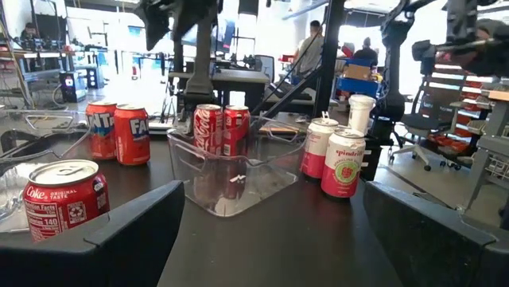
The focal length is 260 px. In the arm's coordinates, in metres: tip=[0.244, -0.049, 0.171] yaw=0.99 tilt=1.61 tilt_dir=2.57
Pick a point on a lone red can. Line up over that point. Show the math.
Lone red can: at (64, 198)
Going straight down, the gripper lands: below the picture
Gap right in the picture ≈ -0.175 m
Gap up in the picture ≈ 0.099 m
Picture right, in the arm's axes = (cos(yaw), sin(yaw)) = (cos(0.99), sin(0.99)) = (0.549, 0.836)
Picture up, in the arm's axes = (-sin(yaw), cos(yaw)) = (-0.836, 0.549)
Move = gap right × picture right + gap up × picture up = -0.175 × (0.549, 0.836) + 0.099 × (-0.836, 0.549) = (-0.179, -0.092) m
Target = tip + move = (0.244, -0.049) + (-0.179, -0.092) = (0.065, -0.141) m
Distance to move = √((-0.179)² + (-0.092)²) = 0.201 m
Lined up before moving (within 0.02 m)? 0.201 ≥ 0.02, so no
